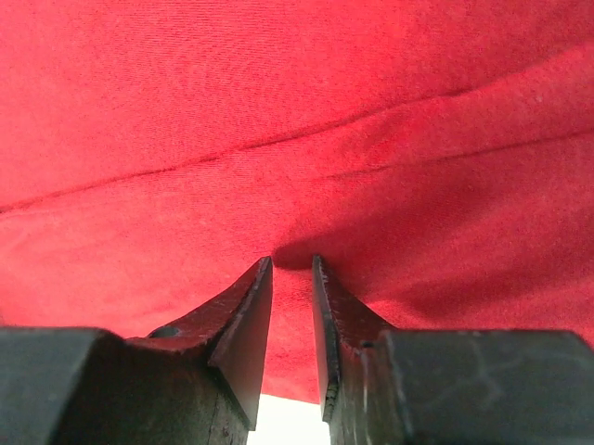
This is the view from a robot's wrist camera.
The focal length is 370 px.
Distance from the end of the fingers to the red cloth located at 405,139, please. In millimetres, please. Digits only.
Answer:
68
